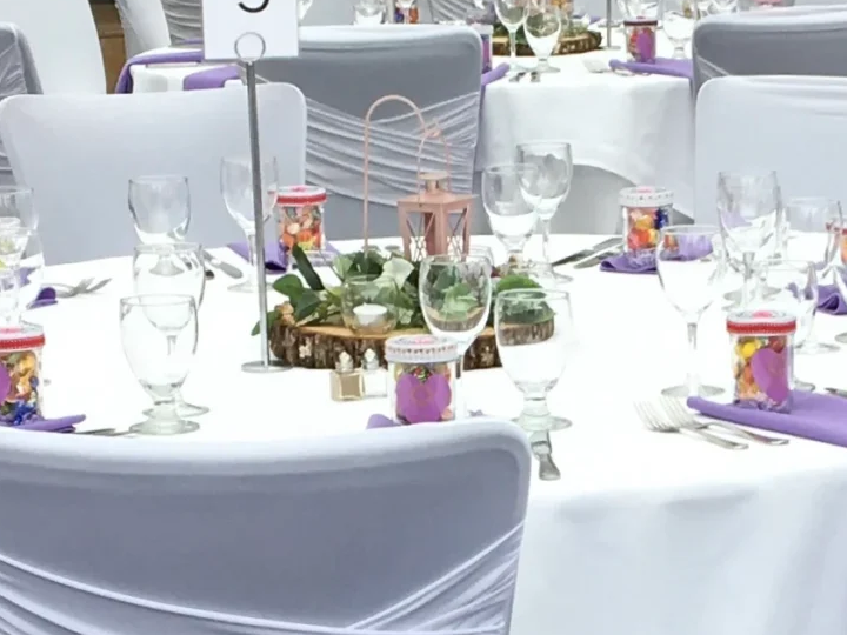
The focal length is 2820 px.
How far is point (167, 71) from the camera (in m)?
7.379
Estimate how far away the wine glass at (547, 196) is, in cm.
363.3
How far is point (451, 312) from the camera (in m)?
3.029
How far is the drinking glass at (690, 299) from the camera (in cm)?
324.2
